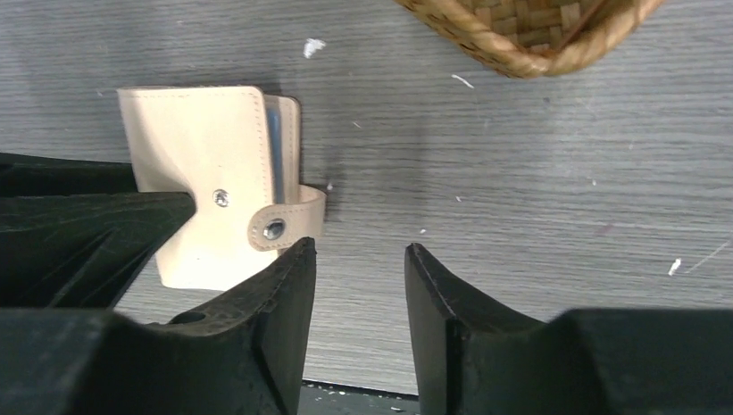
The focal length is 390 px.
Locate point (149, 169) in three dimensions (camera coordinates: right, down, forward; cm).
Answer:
(-10.0, -1.8, 17.8)

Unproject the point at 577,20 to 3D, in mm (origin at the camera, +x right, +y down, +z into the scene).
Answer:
(77, -68, 139)

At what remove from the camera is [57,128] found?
0.682ft

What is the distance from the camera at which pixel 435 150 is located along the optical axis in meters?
0.17

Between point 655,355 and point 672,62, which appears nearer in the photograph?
point 655,355

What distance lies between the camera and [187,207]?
0.18m

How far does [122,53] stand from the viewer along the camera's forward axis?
0.605 ft

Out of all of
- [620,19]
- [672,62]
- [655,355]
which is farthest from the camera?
[672,62]

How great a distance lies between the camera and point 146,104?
0.16 metres

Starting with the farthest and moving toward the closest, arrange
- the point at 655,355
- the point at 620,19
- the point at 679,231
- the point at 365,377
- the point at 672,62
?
the point at 365,377 → the point at 679,231 → the point at 672,62 → the point at 620,19 → the point at 655,355

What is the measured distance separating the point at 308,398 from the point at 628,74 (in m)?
0.24

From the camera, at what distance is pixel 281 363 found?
0.09 m

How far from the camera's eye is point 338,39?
162 millimetres

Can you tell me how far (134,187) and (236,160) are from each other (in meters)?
0.06

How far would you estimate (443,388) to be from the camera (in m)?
0.08

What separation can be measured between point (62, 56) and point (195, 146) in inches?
3.61

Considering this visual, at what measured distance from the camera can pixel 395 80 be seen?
0.16m

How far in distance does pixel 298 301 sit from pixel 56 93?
18.7 cm

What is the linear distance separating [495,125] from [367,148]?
57mm

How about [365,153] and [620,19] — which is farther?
[365,153]

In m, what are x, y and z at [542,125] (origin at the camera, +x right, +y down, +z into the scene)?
(0.073, -0.034, 0.159)

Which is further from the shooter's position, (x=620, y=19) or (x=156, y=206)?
(x=156, y=206)

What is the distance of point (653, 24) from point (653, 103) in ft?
0.09
